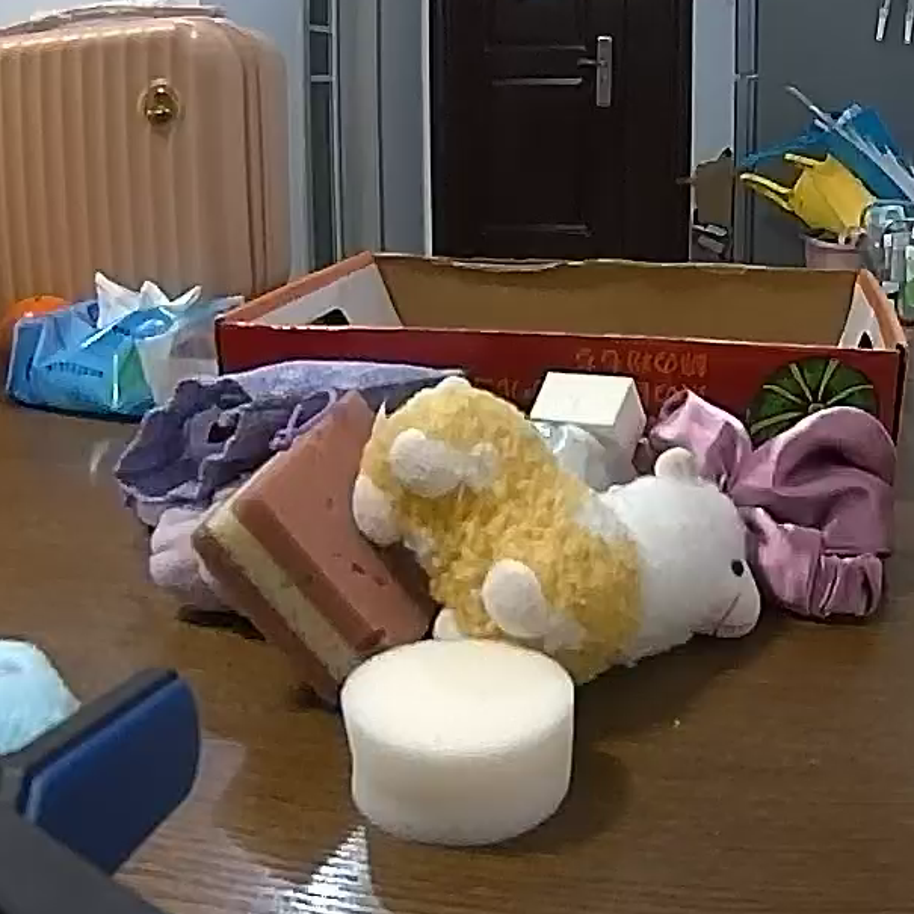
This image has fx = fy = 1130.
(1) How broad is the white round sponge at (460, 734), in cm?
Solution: ~5.6 centimetres.
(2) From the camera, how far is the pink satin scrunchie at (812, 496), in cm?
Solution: ~39.4 centimetres.
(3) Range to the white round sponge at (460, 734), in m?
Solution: ~0.264 metres.
